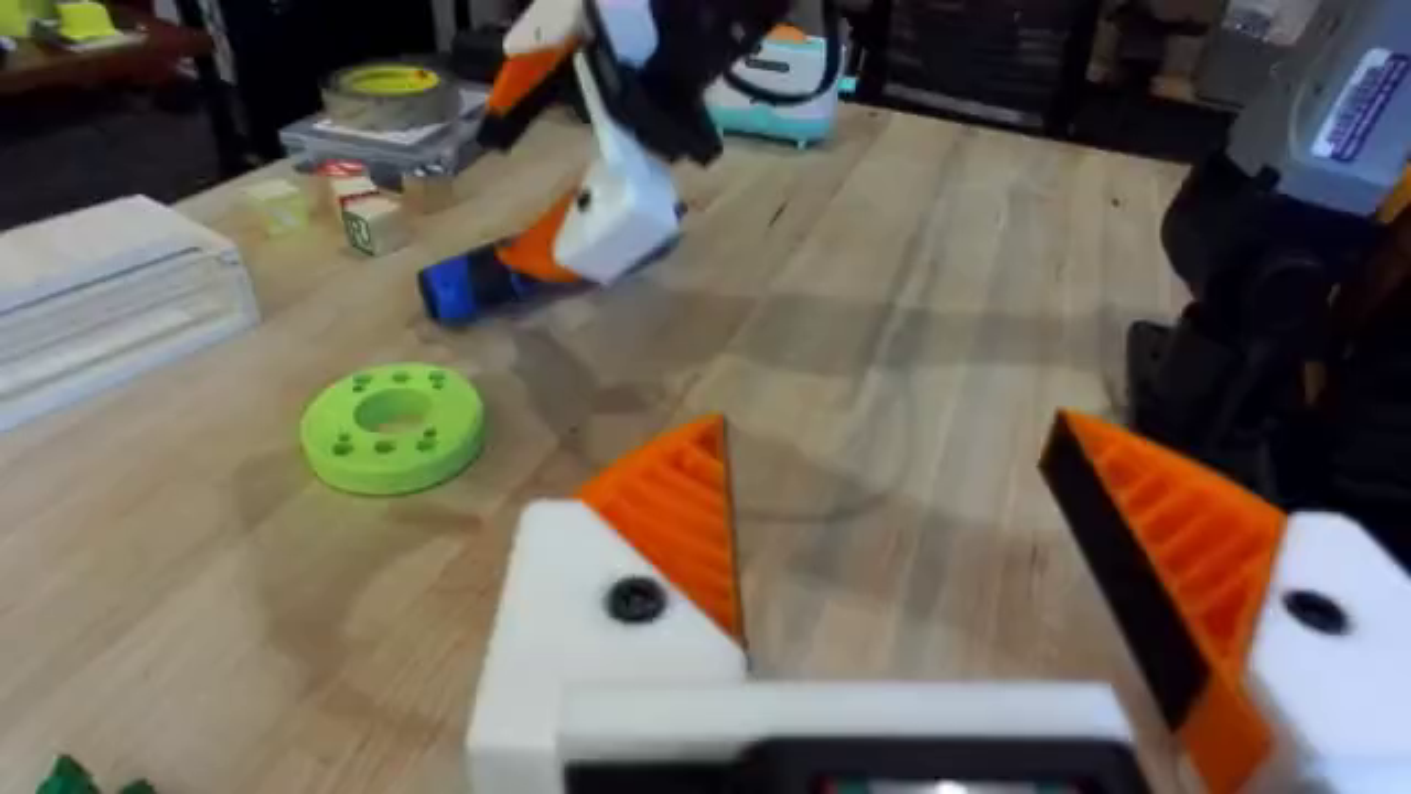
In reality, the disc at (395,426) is 8.9 centimetres wide.
